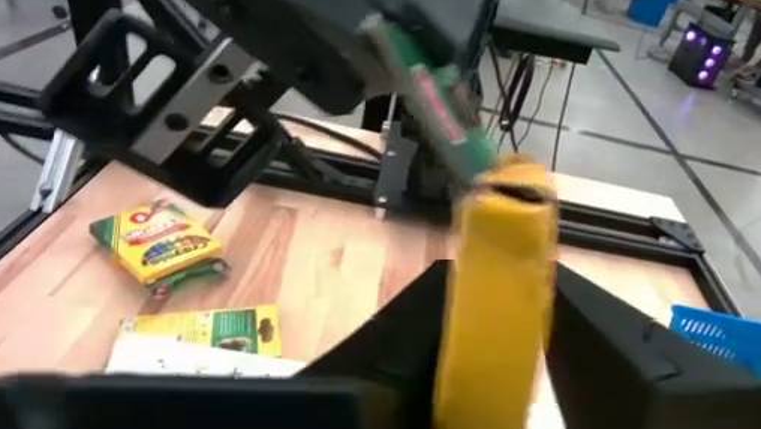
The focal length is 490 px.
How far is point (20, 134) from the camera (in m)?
0.547
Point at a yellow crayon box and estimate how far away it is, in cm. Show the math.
Pixel: (165, 248)
Endpoints: (133, 274), (189, 217)
Apparent size = sqrt((189 - 133)**2 + (274 - 217)**2) = 80 px
Physical size ~ 7.6 cm
Distance from the camera = focal length * physical size / apparent size = 490 * 7.6 / 80 = 46.5 cm
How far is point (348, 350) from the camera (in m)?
0.066
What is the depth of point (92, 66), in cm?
12.4
